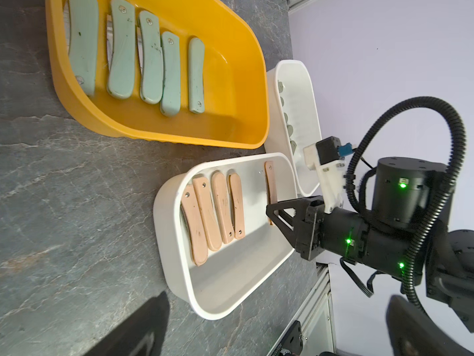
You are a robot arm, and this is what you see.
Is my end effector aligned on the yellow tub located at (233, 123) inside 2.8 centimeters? no
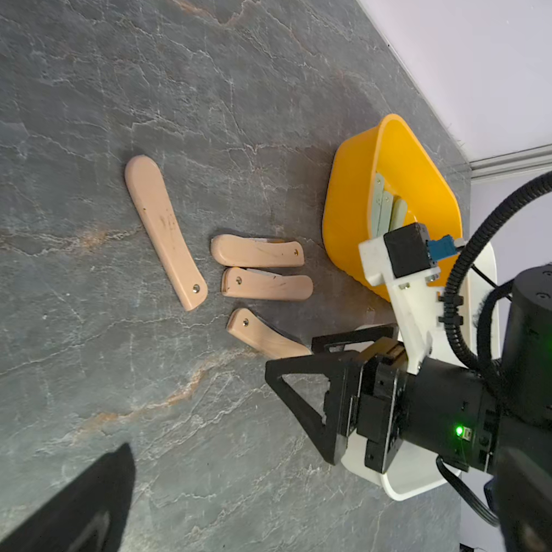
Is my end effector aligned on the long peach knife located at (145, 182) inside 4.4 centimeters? no
